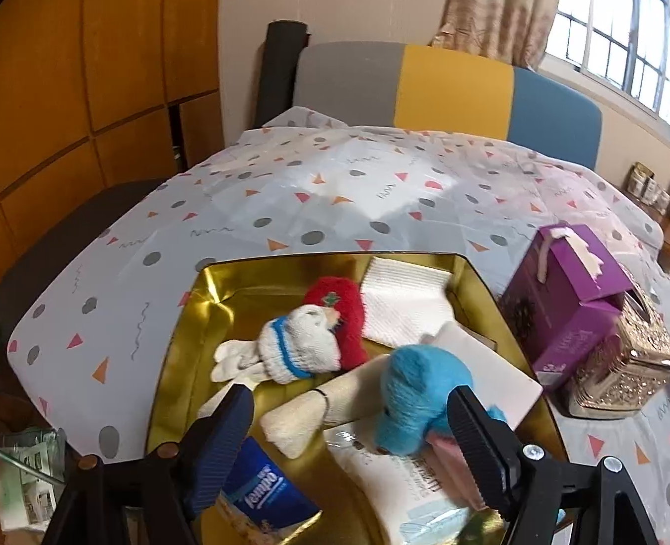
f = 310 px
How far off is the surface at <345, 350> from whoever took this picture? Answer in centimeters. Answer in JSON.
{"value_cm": 22.5}
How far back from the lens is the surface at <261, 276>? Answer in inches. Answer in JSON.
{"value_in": 12.4}
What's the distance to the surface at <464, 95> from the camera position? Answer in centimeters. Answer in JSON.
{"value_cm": 81.8}
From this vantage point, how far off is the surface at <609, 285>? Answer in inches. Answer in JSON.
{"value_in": 6.2}
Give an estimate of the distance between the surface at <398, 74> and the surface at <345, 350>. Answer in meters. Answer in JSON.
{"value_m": 0.986}
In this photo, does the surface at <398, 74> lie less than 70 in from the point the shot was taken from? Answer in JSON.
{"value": true}
